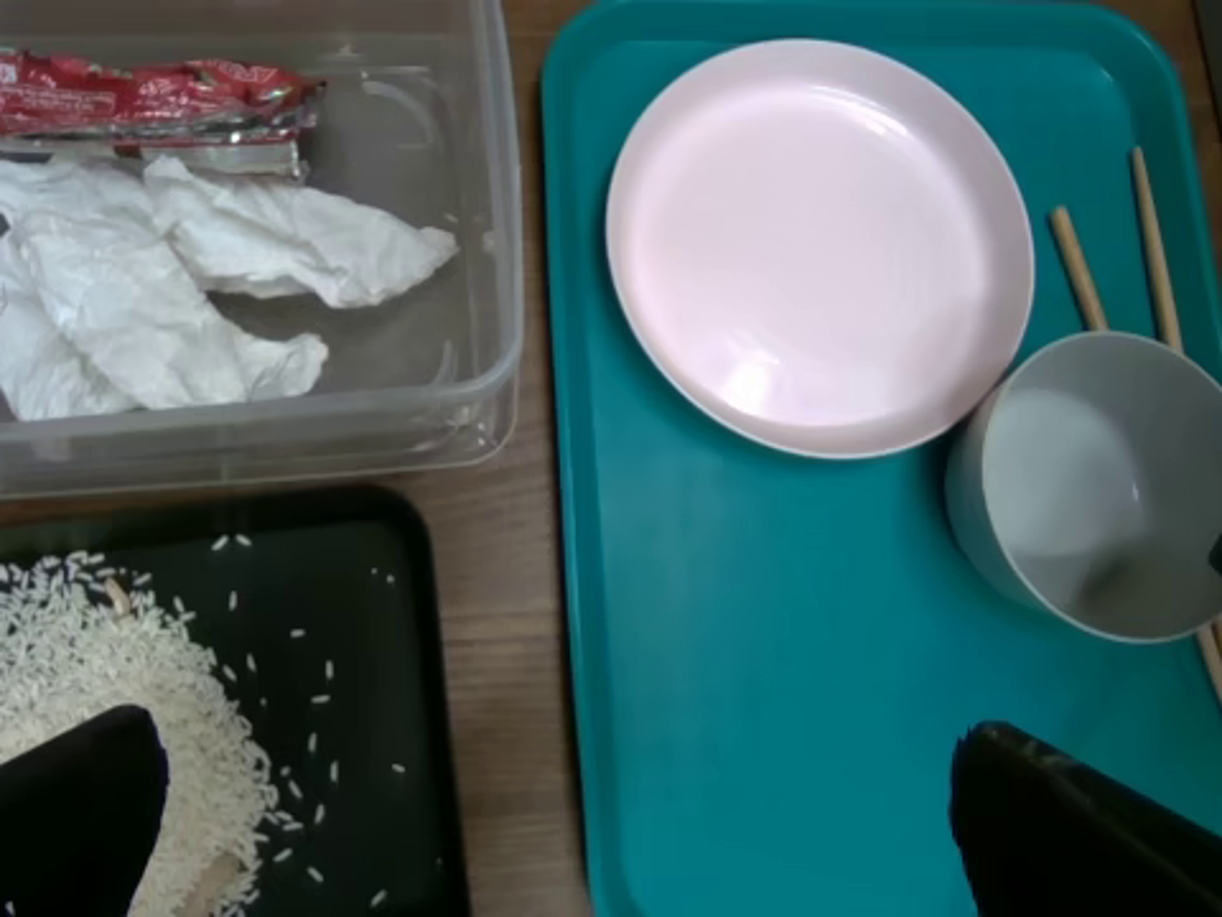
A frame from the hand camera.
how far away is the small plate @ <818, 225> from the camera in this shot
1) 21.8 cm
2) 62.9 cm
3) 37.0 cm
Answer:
3
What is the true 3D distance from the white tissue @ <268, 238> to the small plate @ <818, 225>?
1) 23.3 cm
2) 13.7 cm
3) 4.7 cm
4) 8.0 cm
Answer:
1
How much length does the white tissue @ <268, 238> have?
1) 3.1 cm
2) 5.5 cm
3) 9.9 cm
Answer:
3
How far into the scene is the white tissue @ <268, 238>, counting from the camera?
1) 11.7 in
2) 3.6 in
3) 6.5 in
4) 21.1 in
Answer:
1
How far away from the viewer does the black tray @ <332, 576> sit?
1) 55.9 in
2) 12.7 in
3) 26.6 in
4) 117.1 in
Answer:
2
